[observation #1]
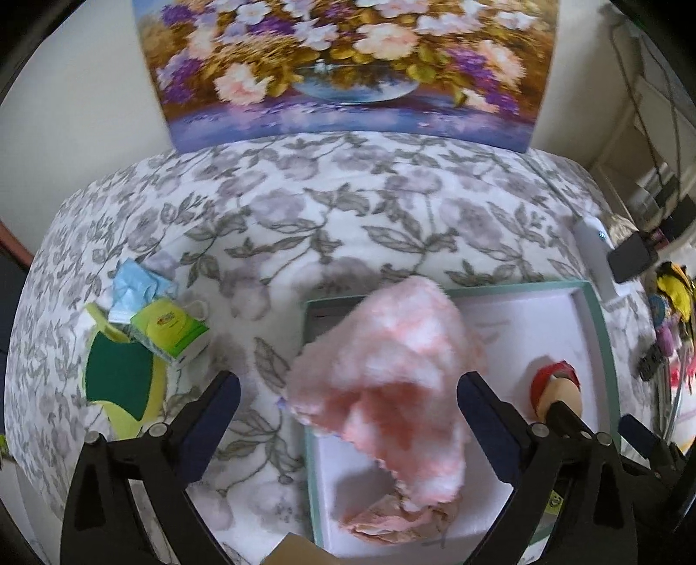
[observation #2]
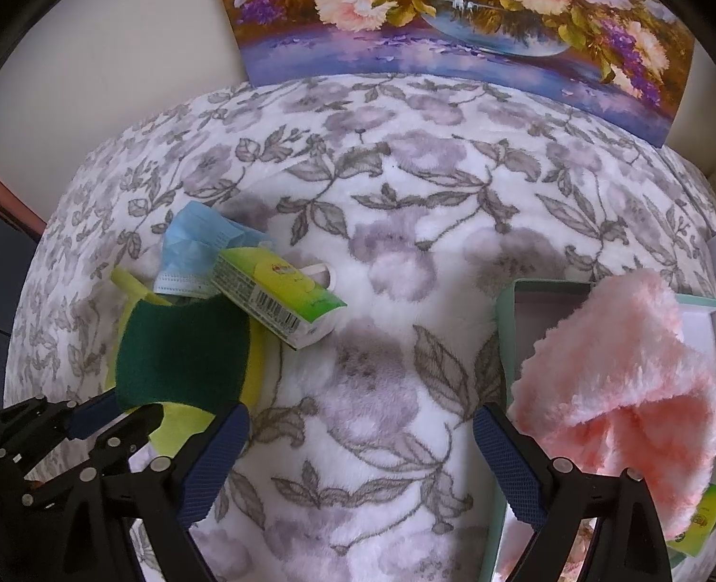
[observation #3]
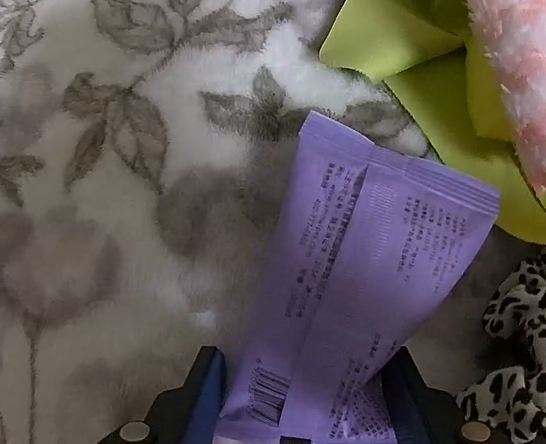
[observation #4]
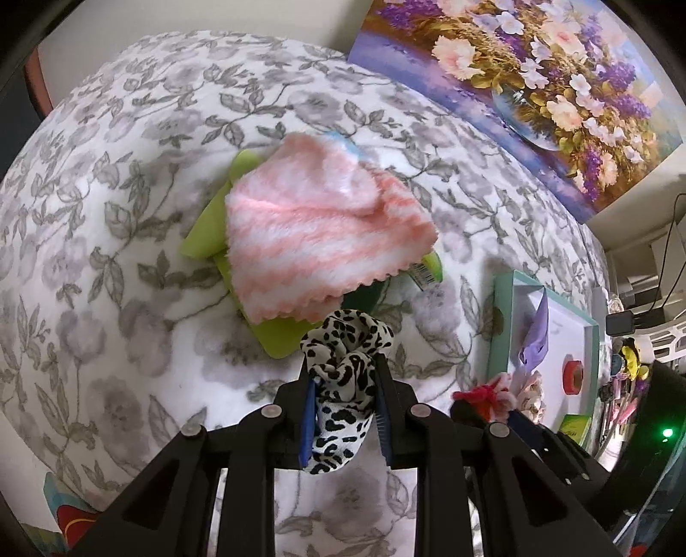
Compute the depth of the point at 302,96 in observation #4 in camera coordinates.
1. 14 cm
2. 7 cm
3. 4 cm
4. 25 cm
4

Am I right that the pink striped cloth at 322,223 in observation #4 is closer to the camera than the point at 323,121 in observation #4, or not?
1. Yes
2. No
1

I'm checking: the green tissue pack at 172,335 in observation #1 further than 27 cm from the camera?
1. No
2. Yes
1

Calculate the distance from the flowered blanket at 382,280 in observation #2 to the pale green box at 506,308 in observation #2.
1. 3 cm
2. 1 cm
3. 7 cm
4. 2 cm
3

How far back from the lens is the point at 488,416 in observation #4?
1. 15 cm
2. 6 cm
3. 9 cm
1

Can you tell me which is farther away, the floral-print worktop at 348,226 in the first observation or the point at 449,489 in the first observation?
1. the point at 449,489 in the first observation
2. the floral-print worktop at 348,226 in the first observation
2

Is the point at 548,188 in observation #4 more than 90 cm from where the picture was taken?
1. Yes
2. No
2

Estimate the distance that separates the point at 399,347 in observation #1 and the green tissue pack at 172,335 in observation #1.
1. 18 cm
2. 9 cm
1

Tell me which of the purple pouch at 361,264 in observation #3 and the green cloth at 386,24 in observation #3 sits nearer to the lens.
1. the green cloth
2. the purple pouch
2

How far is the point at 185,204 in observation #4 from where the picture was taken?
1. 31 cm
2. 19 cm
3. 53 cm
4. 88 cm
2

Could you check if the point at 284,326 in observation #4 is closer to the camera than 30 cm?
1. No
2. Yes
2

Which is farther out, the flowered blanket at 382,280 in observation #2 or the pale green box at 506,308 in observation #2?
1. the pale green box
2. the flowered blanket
2

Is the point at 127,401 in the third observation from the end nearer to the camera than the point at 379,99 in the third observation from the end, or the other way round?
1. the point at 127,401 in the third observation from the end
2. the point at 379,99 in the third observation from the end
1

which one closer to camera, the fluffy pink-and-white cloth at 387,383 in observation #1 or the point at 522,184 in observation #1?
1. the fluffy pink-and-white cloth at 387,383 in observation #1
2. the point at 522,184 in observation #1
1

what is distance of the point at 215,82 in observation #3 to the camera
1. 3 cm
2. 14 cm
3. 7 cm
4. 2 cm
2

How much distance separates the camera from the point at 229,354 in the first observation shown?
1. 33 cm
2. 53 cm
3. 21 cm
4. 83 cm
3

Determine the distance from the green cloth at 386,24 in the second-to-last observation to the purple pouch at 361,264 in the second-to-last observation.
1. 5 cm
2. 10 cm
2

